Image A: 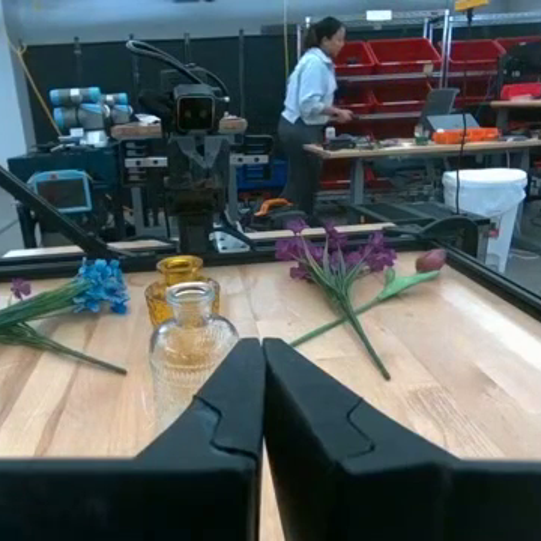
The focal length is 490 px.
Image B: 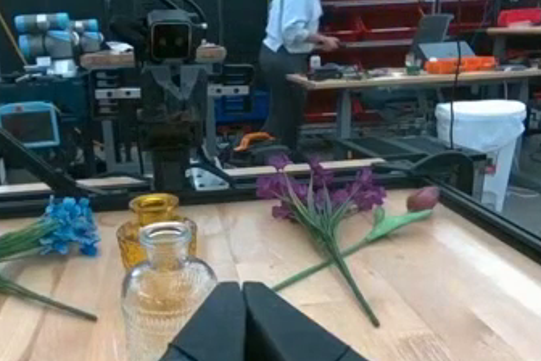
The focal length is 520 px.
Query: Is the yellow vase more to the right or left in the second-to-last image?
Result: Left.
